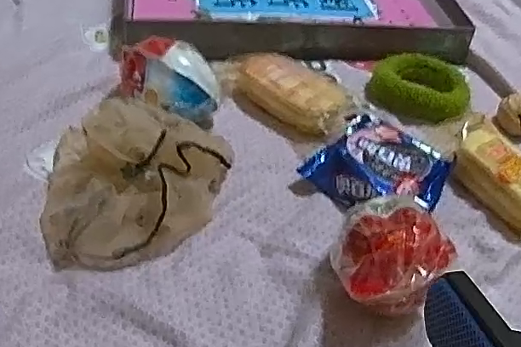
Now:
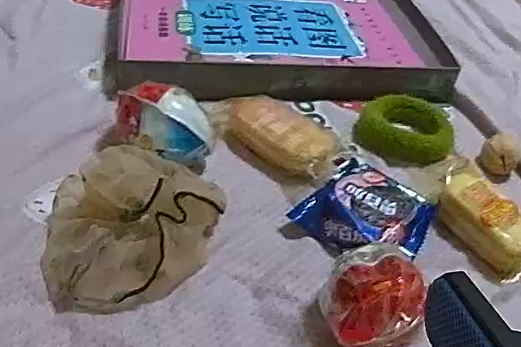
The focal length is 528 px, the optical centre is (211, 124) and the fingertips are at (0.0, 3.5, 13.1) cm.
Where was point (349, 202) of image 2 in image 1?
[361, 157]
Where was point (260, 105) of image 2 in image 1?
[269, 61]
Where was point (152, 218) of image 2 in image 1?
[155, 171]
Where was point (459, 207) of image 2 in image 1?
[476, 163]
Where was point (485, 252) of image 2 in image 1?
[504, 211]
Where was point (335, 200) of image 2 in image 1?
[347, 154]
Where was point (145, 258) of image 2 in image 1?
[147, 213]
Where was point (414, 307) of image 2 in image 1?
[430, 260]
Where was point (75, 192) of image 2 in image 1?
[77, 147]
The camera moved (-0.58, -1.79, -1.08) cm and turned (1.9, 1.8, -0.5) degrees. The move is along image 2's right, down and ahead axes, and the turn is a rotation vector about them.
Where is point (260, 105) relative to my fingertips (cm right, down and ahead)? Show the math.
In image 1: (269, 61)
Lens distortion: small
Without the rotation = (269, 61) rotated by (-1.9, -1.8, 0.5) degrees = (253, 79)
Disparity in y = 79 − 105 = -26 px
Pixels from centre = 79 − 124 = -45 px
Depth = (focal length × move down − pixels from centre × move ahead) / disparity = (528 × (-1.79) − (-45) × (-1.08)) / (-26) = (-945.12 − 48.6) / (-26) = -993.72 / (-26) = 38.2 cm
Right of the camera = (x − centre x) × depth / focal length = (260 − 211) × 38.2 / 528 = 3.5 cm
Down from the camera = (y − centre y) × depth / focal length = (105 − 124) × 38.2 / 528 = -1.4 cm
From the fingertips = (right, down, depth) − fingertips = (3.5, -1.4, 38.2) − (0.0, 3.5, 13.1) = (3.5, -4.9, 25.1) cm
Would the fingertips close on that exact spot? no
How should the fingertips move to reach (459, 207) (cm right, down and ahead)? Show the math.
In image 1: (476, 163)
Lens distortion: too large to triangulate
Depth ≈ 31.0 cm
Right of the camera ≈ 15.9 cm
Down from the camera ≈ 5.3 cm
From the fingertips = (right, down, depth) − fingertips = (15.9, 5.3, 31.0) − (0.0, 3.5, 13.1) = (15.9, 1.8, 17.9) cm
Would the fingertips close on that exact spot? no
